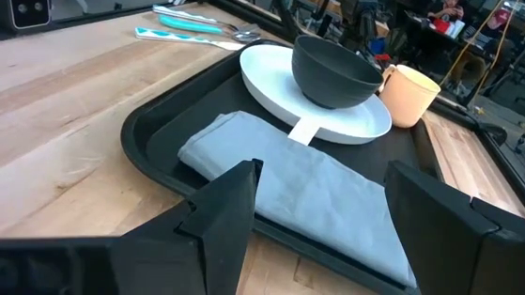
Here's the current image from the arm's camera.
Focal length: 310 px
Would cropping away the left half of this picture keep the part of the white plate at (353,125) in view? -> yes
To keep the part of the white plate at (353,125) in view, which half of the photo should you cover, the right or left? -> left
